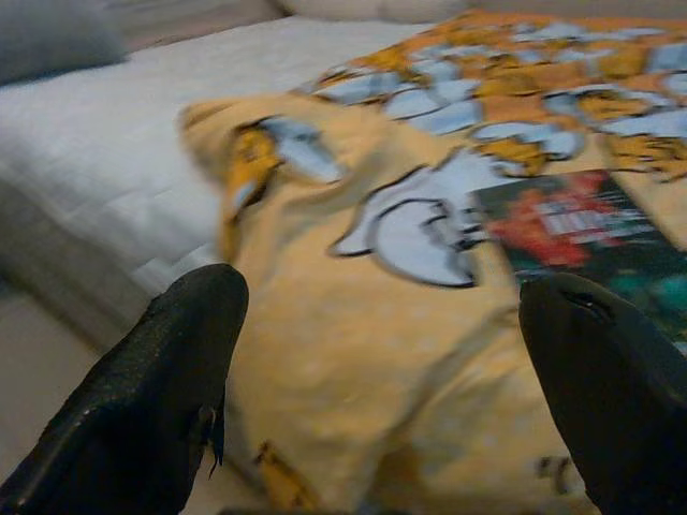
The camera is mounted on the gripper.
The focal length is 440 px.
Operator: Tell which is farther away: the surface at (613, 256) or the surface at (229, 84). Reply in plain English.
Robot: The surface at (229, 84) is the farther one.
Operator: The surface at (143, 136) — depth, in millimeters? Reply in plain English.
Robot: That's 728 mm.
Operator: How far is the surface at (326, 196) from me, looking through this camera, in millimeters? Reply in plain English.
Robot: I'd estimate 444 mm.
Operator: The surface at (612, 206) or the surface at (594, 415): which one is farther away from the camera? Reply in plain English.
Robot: The surface at (612, 206).
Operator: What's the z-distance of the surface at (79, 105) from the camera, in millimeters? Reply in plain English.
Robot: It's 884 mm away.
